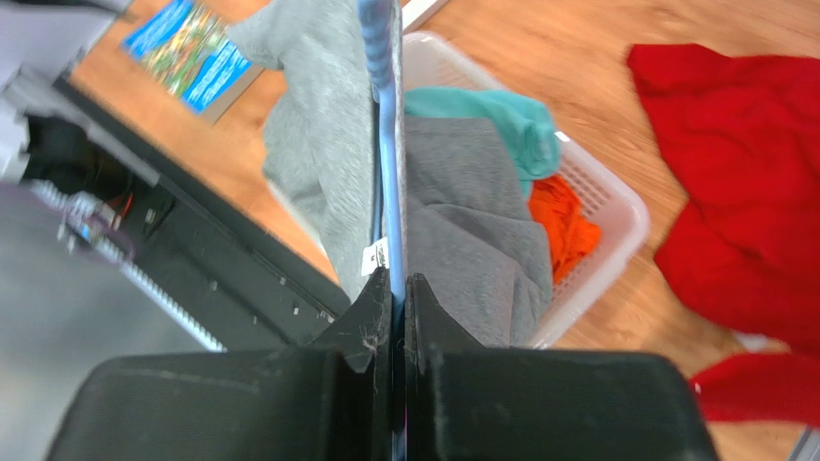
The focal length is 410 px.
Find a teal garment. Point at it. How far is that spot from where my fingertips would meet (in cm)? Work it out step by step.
Where the fingertips would meet: pixel (403, 276), depth ≈ 14.9 cm
Teal garment: pixel (519, 116), depth ≈ 42.0 cm
Forward = object depth - fingertip depth = 42.0 - 14.9 = 27.1 cm
Right of the fingertips ≈ 11.8 cm
Down from the fingertips ≈ -13.2 cm
Straight-line distance = √(forward² + right² + down²) = √(27.1² + 11.8² + (-13.2)²) = 32.4 cm
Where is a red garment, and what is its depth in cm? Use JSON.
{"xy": [733, 106], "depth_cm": 50.0}
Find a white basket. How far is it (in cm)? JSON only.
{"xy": [437, 66], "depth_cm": 49.8}
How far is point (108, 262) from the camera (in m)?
0.59
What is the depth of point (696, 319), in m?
0.47
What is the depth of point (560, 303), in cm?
40.8
